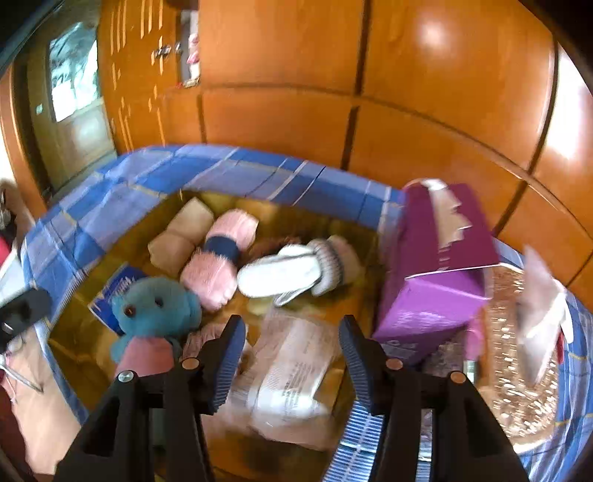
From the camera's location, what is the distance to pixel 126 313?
0.459ft

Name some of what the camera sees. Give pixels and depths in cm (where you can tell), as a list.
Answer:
- white slipper (285,274): 20.6 cm
- clear-wrapped pale packet (292,370)

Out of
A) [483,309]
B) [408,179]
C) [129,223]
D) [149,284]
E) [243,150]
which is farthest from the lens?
[243,150]

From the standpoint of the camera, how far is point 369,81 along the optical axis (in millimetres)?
299

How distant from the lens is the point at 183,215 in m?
0.27

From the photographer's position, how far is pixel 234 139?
50.4 centimetres

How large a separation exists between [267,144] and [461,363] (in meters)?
0.53

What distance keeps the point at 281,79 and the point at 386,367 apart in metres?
0.50

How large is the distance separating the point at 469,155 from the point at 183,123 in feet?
2.34

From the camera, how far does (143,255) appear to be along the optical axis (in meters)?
0.25

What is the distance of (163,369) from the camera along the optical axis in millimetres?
132

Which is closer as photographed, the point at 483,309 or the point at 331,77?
the point at 483,309

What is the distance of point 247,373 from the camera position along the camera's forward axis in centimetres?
14.7

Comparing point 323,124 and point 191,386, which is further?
point 323,124

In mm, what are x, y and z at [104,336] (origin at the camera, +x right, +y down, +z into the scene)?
(-207, 87, 177)

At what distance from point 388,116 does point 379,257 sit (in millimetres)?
303

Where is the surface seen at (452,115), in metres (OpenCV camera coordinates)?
(0.284, -0.251, 0.266)

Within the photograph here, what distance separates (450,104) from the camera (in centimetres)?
25.5
